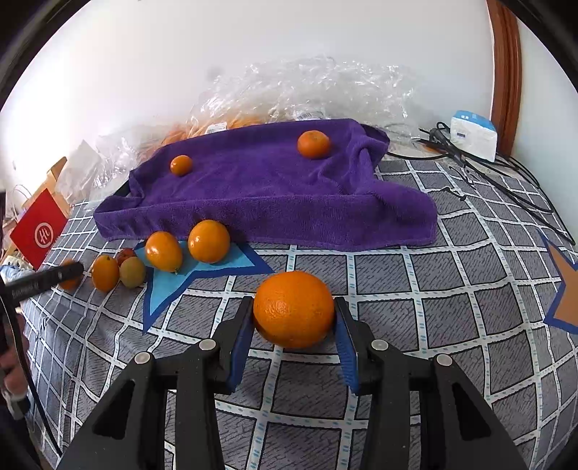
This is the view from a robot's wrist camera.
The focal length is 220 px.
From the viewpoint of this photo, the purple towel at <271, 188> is 8.7 in away.
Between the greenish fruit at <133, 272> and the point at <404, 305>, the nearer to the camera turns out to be the point at <404, 305>.
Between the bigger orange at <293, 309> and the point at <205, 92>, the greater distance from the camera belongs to the point at <205, 92>.
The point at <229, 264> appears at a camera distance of 6.6 in.
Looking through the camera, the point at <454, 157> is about 9.6 in away.
